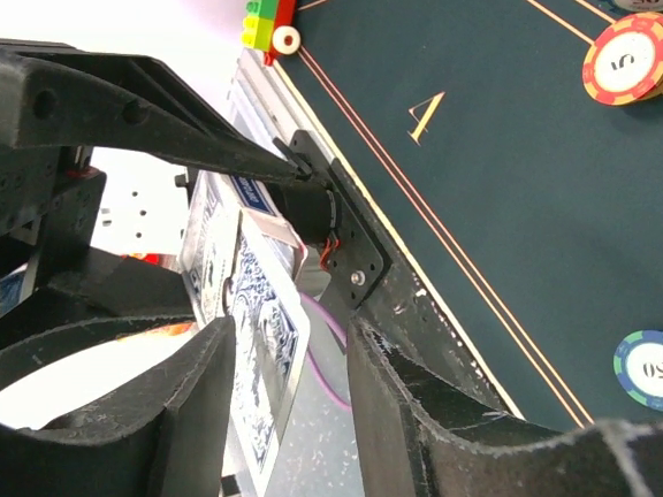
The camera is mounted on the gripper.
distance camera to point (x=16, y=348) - 0.159 m.
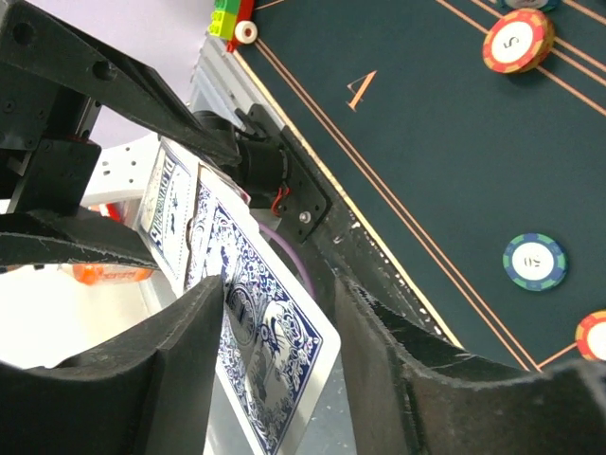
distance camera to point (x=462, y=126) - 0.344 m.
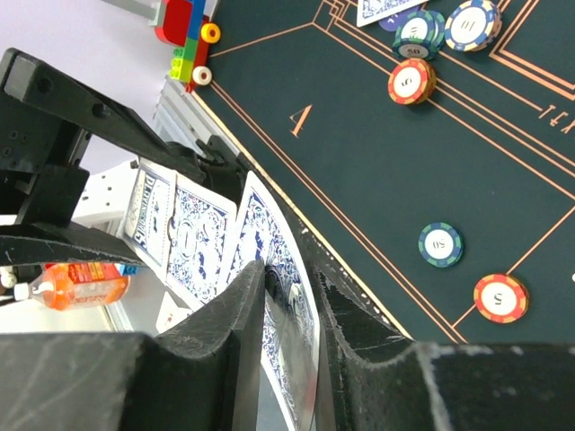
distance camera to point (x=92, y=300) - 0.792 m.
